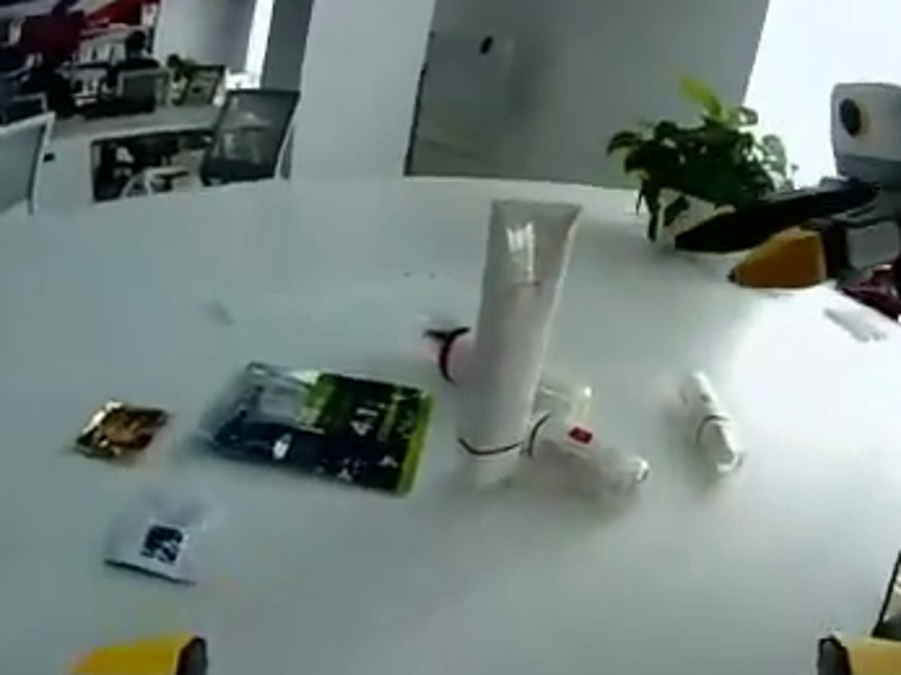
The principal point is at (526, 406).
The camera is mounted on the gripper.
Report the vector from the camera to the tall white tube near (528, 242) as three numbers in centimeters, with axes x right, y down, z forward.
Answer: (0.5, -8.0, 27.5)
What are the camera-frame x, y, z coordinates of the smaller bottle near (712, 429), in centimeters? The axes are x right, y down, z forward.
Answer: (16.4, 2.7, 44.5)
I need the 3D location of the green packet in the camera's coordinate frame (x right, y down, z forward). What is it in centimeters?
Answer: (-12.0, 2.2, 37.4)
